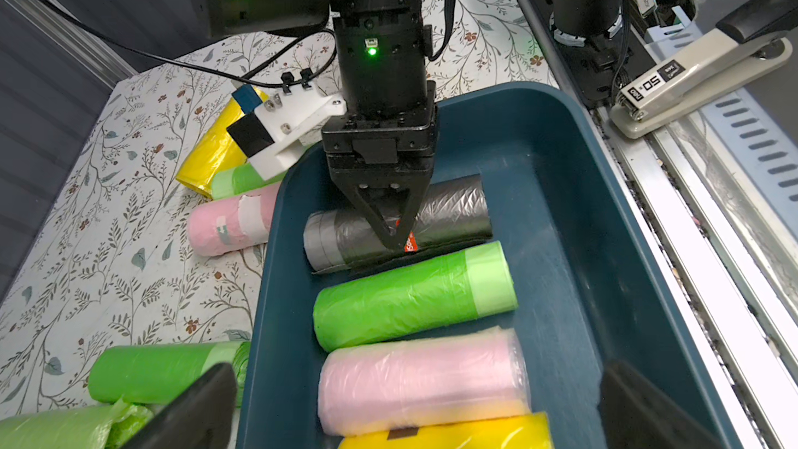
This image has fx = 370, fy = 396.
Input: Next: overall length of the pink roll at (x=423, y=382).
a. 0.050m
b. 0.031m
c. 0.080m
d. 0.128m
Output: d.
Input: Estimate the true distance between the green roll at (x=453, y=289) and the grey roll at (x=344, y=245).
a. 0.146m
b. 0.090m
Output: b.
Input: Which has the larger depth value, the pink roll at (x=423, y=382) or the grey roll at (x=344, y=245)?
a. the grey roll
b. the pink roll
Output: a.
